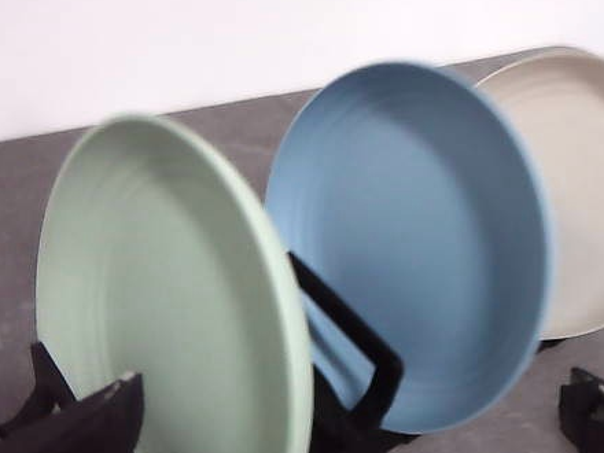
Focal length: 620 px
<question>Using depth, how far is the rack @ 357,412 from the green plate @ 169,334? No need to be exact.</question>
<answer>The distance is about 12 cm.</answer>
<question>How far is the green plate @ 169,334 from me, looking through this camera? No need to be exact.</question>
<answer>About 29 cm.</answer>
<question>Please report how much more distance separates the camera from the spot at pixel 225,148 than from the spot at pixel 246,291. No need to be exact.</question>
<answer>About 38 cm further away.</answer>
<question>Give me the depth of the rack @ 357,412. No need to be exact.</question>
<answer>The camera is 35 cm from the rack @ 357,412.</answer>
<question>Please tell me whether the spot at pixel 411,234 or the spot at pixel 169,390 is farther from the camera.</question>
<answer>I'd go with the spot at pixel 411,234.</answer>
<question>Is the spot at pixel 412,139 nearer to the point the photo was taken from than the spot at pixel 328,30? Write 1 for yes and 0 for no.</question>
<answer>1</answer>
